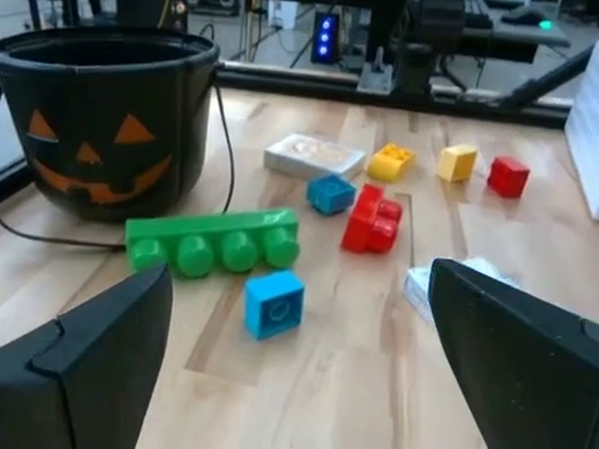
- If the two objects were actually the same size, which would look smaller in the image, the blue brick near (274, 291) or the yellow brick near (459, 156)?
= the yellow brick
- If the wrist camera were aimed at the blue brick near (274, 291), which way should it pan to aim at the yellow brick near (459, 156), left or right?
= right
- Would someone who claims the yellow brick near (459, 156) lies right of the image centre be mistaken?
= no
